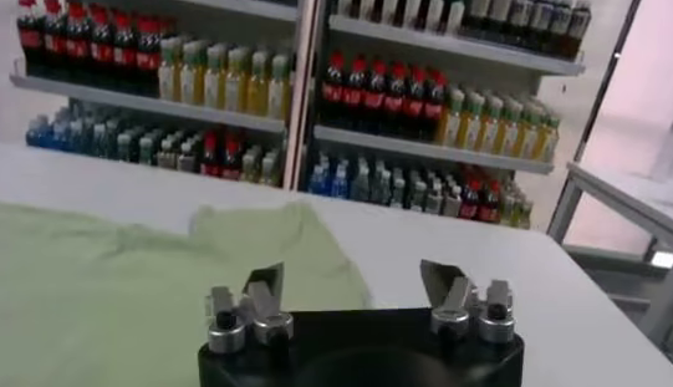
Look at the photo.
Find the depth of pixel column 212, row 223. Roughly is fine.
0.51 m
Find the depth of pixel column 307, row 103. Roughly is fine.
1.33 m
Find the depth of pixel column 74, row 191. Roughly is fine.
0.55 m
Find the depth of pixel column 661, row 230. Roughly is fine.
0.92 m
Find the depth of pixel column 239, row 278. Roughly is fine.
0.43 m
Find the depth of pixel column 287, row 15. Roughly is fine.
1.36 m
